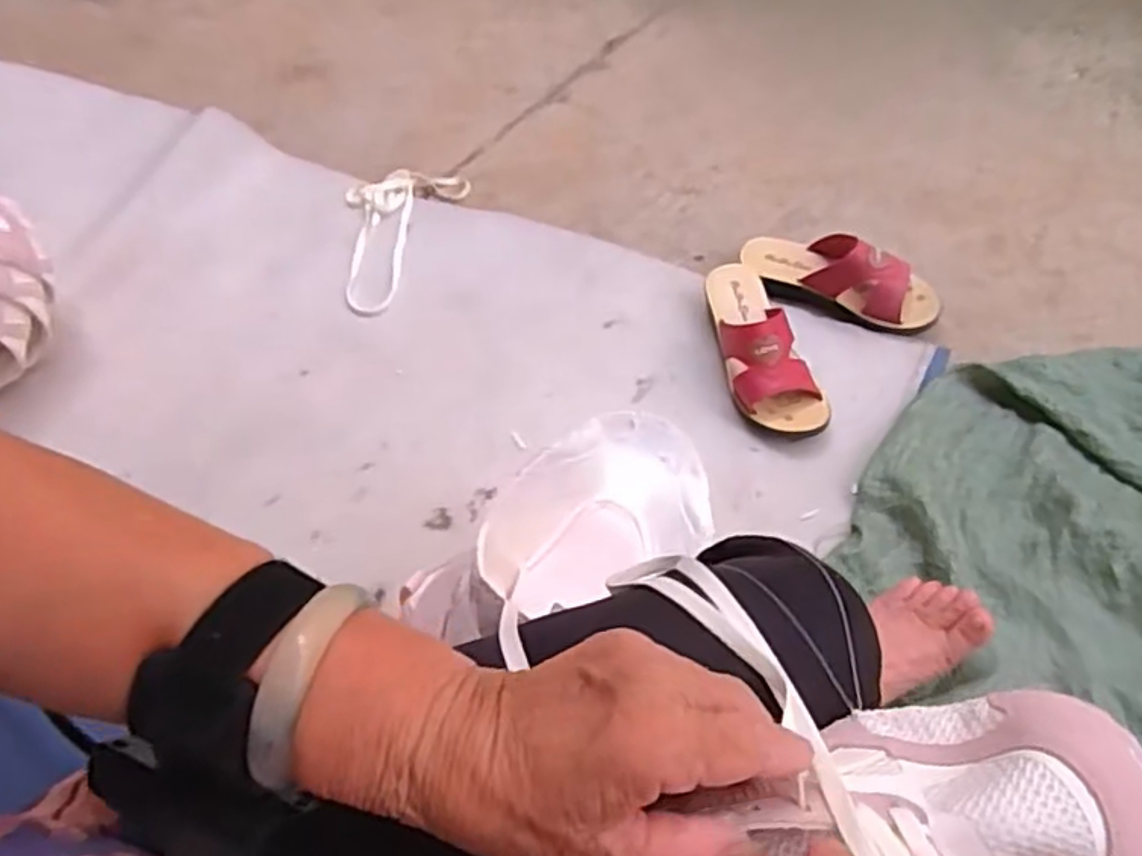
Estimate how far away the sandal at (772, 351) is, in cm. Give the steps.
Opposite edges: (716, 267), (798, 438)
Real size ≈ 20.0 cm
Size in pixels = √((798 - 716)² + (438 - 267)²) = 190 px
Focal length ≈ 870 px
Depth = focal length × real size / size in pixels = 870 × 20.0 / 190 = 91.6 cm
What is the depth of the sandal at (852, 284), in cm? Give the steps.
Opposite edges: (744, 244), (938, 319)
Real size ≈ 23.5 cm
Size in pixels = √((938 - 744)² + (319 - 244)²) = 208 px
Depth = focal length × real size / size in pixels = 870 × 23.5 / 208 = 98.3 cm
